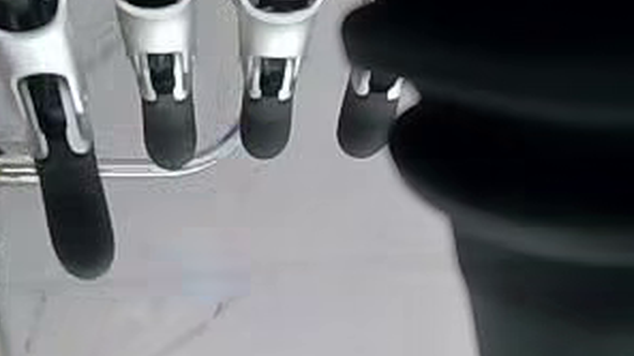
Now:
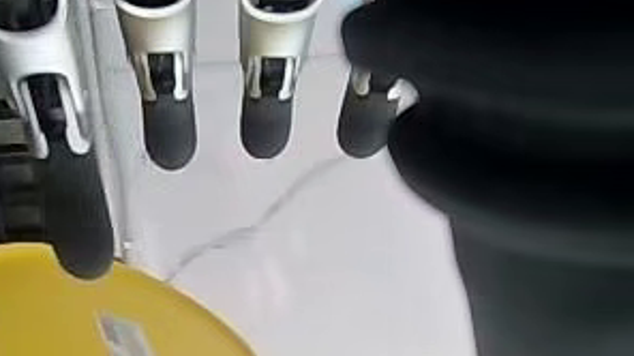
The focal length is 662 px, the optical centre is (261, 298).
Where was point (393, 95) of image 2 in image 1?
on the gripper
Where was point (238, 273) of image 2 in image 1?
out of view
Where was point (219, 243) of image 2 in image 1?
out of view
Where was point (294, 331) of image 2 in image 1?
out of view
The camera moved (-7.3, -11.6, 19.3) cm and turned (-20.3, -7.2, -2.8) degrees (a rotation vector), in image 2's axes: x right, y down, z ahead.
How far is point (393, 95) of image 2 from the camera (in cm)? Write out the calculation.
Same point in image 1: it moves with the camera, so can't triangulate
Estimated depth ≈ 14.6 cm
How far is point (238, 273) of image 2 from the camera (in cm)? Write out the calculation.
Same point in image 1: out of view, so can't triangulate
Estimated depth ≈ 70.5 cm
